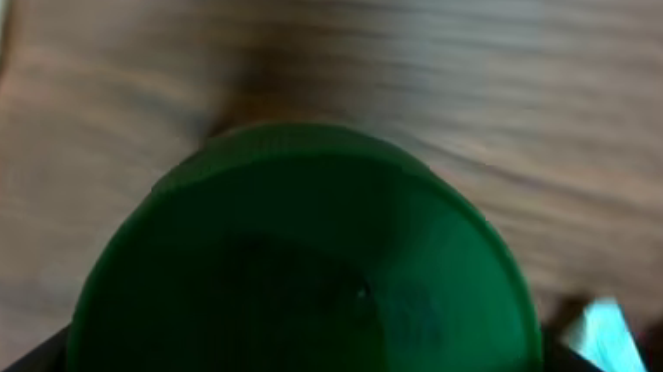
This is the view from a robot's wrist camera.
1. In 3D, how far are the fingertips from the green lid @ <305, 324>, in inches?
1.1
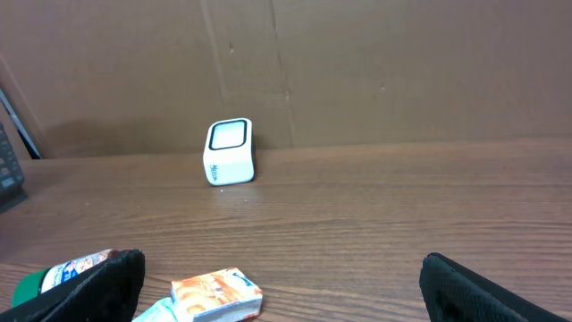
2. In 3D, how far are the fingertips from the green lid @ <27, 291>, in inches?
12.5
